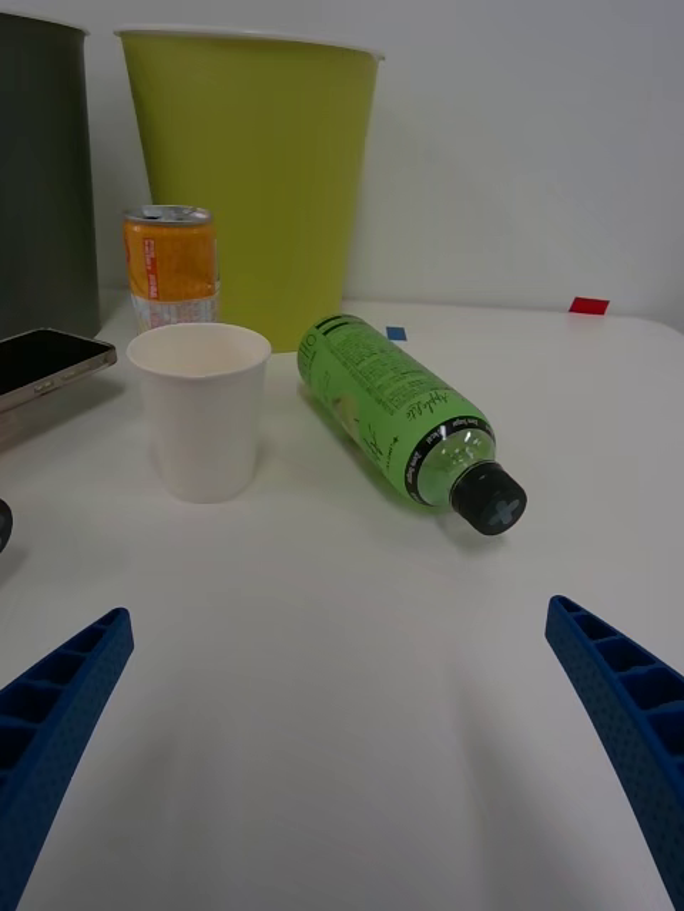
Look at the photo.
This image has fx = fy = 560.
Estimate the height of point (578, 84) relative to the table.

It's 8.8 inches up.

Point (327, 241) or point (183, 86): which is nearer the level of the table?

It's point (327, 241).

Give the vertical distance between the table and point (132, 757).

It's 0.0 inches up.

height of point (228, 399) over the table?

Its height is 2.6 inches.

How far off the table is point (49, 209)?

It's 4.4 inches up.

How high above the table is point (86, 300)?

Its height is 1.3 inches.

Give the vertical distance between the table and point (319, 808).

Its height is 0.0 inches.

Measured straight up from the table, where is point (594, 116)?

It's 7.9 inches up.

